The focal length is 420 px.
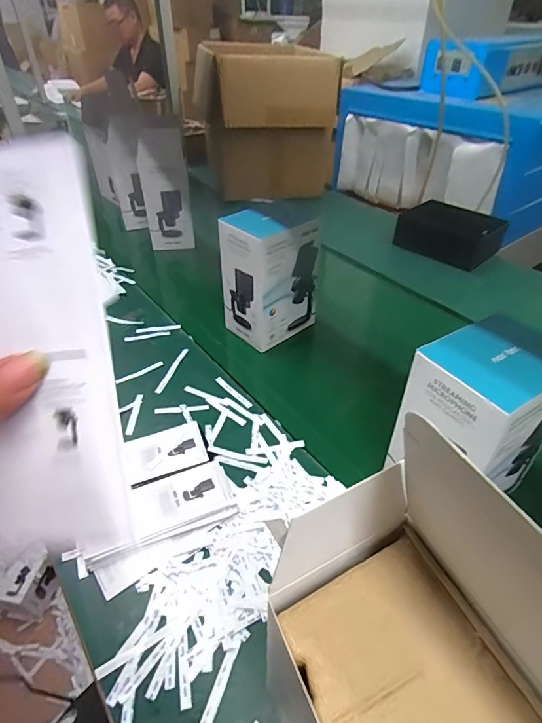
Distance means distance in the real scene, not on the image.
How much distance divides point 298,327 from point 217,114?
3.046 feet

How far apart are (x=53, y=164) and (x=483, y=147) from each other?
1.541 meters

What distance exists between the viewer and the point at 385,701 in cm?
23.1

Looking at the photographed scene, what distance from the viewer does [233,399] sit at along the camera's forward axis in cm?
72.6

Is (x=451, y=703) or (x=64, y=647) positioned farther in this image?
(x=64, y=647)

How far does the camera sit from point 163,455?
61.5cm

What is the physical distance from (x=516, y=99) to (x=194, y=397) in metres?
1.583

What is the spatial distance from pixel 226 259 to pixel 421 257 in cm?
68.3

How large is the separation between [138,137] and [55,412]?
1064 millimetres

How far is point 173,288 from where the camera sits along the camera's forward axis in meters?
1.298

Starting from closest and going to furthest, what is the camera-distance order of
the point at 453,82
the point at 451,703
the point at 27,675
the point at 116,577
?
the point at 451,703 < the point at 116,577 < the point at 27,675 < the point at 453,82

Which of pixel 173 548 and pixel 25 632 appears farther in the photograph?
pixel 25 632

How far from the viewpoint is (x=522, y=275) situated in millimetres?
1077

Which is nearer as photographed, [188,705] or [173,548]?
[188,705]

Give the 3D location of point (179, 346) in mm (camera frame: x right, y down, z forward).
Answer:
(-180, -29, 831)

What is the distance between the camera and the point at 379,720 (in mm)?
225

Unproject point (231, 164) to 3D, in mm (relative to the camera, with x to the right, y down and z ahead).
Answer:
(-141, -701, 1508)

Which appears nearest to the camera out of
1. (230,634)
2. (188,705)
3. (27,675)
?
(188,705)

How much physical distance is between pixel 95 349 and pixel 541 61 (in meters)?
2.089

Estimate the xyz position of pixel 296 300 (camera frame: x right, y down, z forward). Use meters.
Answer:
(0.050, -0.118, 0.825)

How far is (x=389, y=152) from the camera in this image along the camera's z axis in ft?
5.439

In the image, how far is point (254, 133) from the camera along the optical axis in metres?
1.386

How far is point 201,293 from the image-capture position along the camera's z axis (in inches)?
51.01
